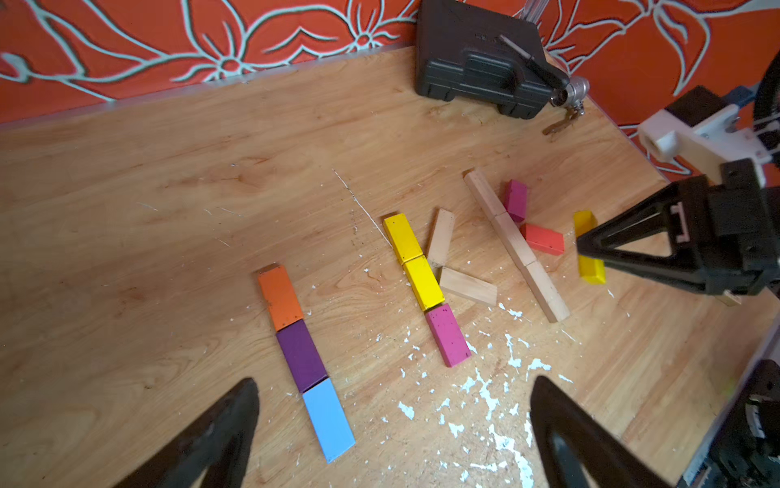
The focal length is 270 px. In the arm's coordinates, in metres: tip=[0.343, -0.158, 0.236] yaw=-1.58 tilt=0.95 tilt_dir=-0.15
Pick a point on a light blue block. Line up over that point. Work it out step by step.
Light blue block: pixel (321, 399)
Spot straight below the gripper: (355, 385)
Error right in the image ≈ -0.033 m
Error up in the image ≈ -0.010 m
Image right, in the arm's axes = (cos(yaw), sin(yaw)) = (cos(-1.58), sin(-1.58)) = (-0.009, -1.000)
Image up, in the arm's axes = (-sin(yaw), cos(yaw)) = (1.000, -0.009)
Move = error right × image right + error up × image up = -0.033 × (-0.009, -1.000) + (-0.010) × (1.000, -0.009) = (-0.010, 0.033) m
Target = tip + move = (0.343, -0.158) + (-0.010, 0.033) = (0.333, -0.125) m
Distance to move = √((-0.010)² + 0.033²) = 0.034 m
Already lined up (within 0.02 m)? 0.034 ≥ 0.02, so no
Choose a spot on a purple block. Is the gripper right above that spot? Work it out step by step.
Purple block: pixel (307, 368)
Spot straight below the gripper: (355, 385)
Error right in the image ≈ -0.049 m
Error up in the image ≈ 0.015 m
Image right, in the arm's axes = (cos(yaw), sin(yaw)) = (cos(-1.58), sin(-1.58)) = (-0.009, -1.000)
Image up, in the arm's axes = (-sin(yaw), cos(yaw)) = (1.000, -0.009)
Move = error right × image right + error up × image up = -0.049 × (-0.009, -1.000) + 0.015 × (1.000, -0.009) = (0.015, 0.049) m
Target = tip + move = (0.343, -0.158) + (0.015, 0.049) = (0.358, -0.109) m
Distance to move = √(0.015² + 0.049²) = 0.051 m
Lined up (within 0.02 m)? 0.051 ≥ 0.02, so no
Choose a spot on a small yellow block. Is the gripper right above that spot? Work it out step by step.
Small yellow block: pixel (421, 277)
Spot straight below the gripper: (355, 385)
Error right in the image ≈ 0.072 m
Error up in the image ≈ 0.111 m
Image right, in the arm's axes = (cos(yaw), sin(yaw)) = (cos(-1.58), sin(-1.58)) = (-0.009, -1.000)
Image up, in the arm's axes = (-sin(yaw), cos(yaw)) = (1.000, -0.009)
Move = error right × image right + error up × image up = 0.072 × (-0.009, -1.000) + 0.111 × (1.000, -0.009) = (0.110, -0.073) m
Target = tip + move = (0.343, -0.158) + (0.110, -0.073) = (0.453, -0.231) m
Distance to move = √(0.110² + (-0.073)²) = 0.132 m
Lined up (within 0.02 m)? 0.132 ≥ 0.02, so no
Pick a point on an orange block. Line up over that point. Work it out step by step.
Orange block: pixel (285, 310)
Spot straight below the gripper: (355, 385)
Error right in the image ≈ -0.078 m
Error up in the image ≈ 0.066 m
Image right, in the arm's axes = (cos(yaw), sin(yaw)) = (cos(-1.58), sin(-1.58)) = (-0.009, -1.000)
Image up, in the arm's axes = (-sin(yaw), cos(yaw)) = (1.000, -0.009)
Move = error right × image right + error up × image up = -0.078 × (-0.009, -1.000) + 0.066 × (1.000, -0.009) = (0.067, 0.077) m
Target = tip + move = (0.343, -0.158) + (0.067, 0.077) = (0.410, -0.081) m
Distance to move = √(0.067² + 0.077²) = 0.102 m
Already lined up (within 0.02 m)? 0.102 ≥ 0.02, so no
